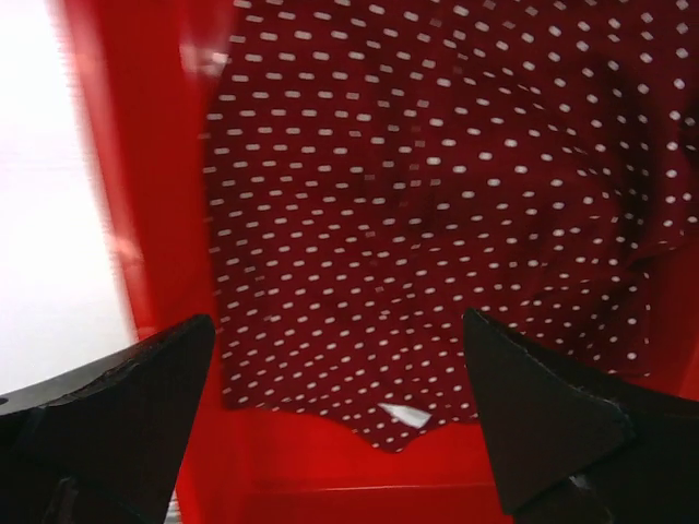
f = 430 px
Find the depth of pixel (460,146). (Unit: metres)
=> around 0.191 metres
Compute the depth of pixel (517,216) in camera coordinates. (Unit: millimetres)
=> around 202 millimetres
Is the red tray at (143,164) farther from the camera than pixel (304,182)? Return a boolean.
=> false
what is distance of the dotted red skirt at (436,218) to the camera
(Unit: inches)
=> around 8.1 inches
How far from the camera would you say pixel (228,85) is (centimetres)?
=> around 20.9 centimetres
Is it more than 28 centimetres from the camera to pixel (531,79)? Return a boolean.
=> false
